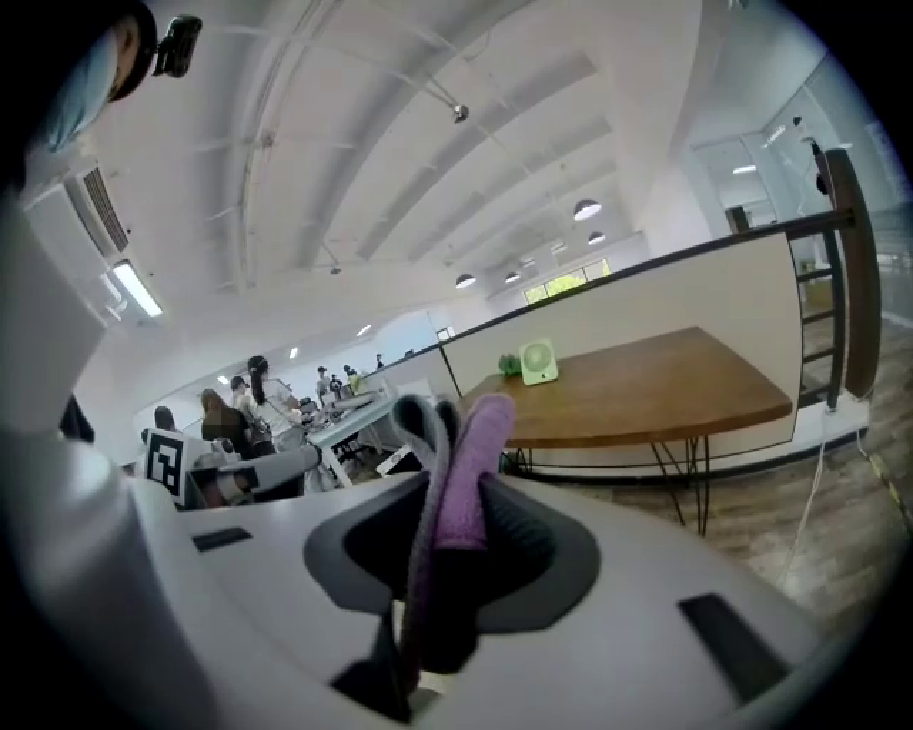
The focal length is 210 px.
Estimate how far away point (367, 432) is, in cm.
264.8
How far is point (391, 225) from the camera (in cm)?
372.5
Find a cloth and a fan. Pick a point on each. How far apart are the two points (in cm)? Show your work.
Cloth: at (460, 472), depth ~ 9.2 cm
Fan: at (538, 364), depth ~ 77.3 cm
Offset in the image plane ~ 29.8 cm
Depth offset = 77.3 - 9.2 = 68.1 cm
Straight-line distance = sqrt(offset in the image plane**2 + depth offset**2) = sqrt(29.8**2 + 68.1**2) = 74.3 cm
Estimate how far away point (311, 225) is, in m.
2.79
